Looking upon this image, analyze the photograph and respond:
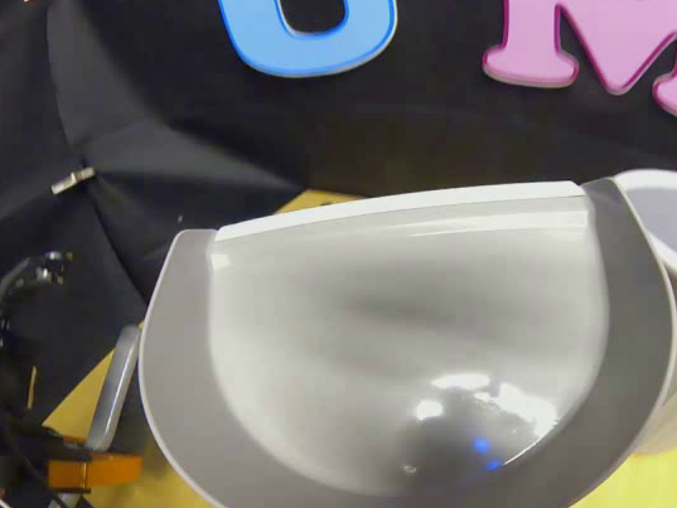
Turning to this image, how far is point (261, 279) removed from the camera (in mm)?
181

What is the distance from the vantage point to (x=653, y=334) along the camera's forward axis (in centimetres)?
10.6

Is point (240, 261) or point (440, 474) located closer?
point (440, 474)

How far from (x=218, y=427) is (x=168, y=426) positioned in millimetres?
24

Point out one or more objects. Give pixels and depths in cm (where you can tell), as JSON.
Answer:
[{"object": "light grey plastic dustpan", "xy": [405, 357], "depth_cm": 15.7}, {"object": "broom", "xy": [119, 388]}]

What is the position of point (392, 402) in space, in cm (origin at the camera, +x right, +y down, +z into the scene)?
(2.1, 6.8, 15.1)

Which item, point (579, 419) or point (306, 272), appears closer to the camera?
point (579, 419)

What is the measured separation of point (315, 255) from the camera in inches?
6.88

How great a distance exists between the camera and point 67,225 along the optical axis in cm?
69.0

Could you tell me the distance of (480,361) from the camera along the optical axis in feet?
0.49

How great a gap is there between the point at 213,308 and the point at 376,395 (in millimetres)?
87

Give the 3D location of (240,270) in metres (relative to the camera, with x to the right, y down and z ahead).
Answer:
(-0.046, 0.007, 0.186)

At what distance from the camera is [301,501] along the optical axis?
0.12 m

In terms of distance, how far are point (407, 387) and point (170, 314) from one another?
107 millimetres

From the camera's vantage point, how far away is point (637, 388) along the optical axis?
99 mm

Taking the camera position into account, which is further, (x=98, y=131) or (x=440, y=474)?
(x=98, y=131)

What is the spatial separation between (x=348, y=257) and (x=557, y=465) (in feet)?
0.41

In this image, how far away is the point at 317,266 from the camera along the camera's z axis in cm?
17.4
